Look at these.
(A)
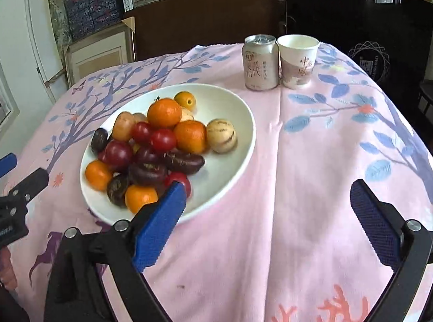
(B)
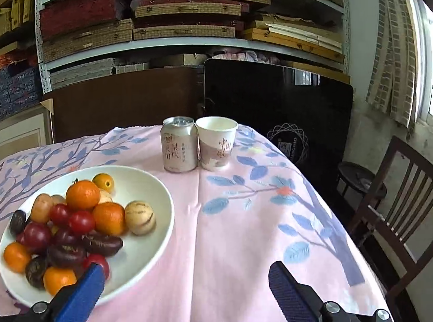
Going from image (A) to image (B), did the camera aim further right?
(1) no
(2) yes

(2) yes

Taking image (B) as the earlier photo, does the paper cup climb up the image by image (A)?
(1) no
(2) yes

(2) yes

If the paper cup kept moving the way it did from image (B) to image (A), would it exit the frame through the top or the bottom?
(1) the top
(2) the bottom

(1) the top

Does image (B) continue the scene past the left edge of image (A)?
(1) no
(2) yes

(1) no

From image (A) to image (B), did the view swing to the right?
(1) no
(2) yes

(2) yes

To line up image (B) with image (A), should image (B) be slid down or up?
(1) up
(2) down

(1) up

